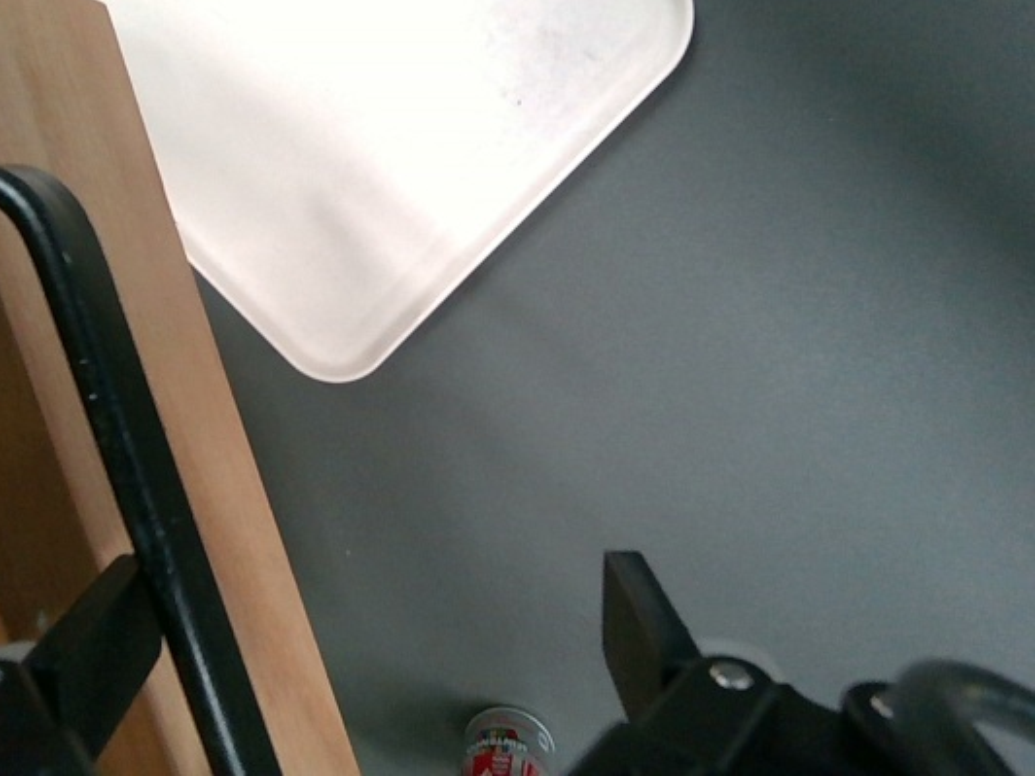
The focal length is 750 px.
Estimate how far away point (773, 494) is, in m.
0.379
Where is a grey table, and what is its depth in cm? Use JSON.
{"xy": [802, 329], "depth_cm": 36.1}
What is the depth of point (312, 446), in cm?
42.4
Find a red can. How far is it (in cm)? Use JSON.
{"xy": [506, 745], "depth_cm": 40.4}
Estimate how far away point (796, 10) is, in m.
0.336
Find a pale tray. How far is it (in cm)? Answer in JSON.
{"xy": [355, 57], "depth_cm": 37.6}
